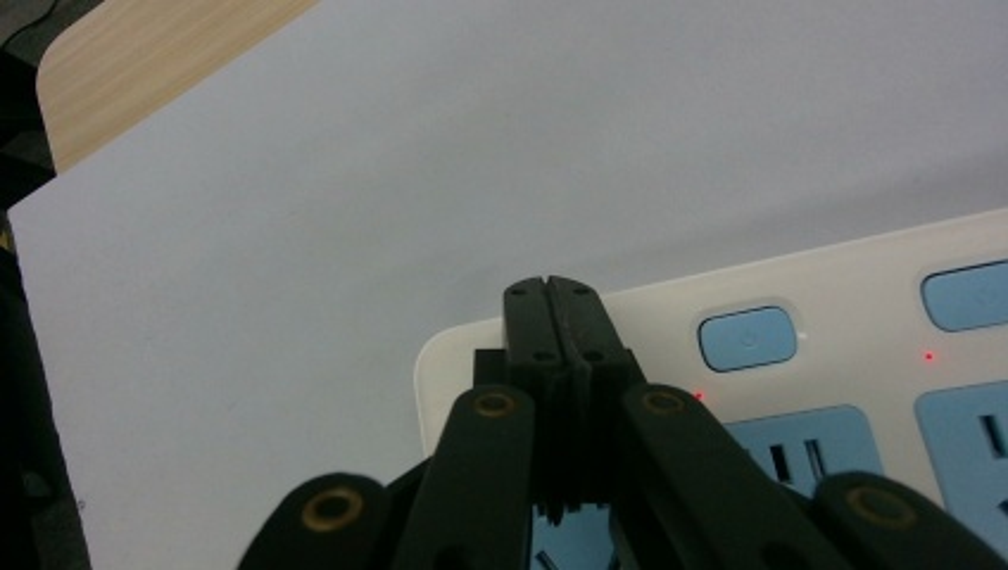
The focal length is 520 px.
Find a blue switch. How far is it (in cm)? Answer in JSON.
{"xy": [747, 338], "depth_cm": 10.5}
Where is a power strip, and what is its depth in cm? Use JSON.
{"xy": [876, 347], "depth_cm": 9.9}
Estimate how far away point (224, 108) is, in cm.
19.1
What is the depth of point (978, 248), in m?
0.097
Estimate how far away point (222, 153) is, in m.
0.187
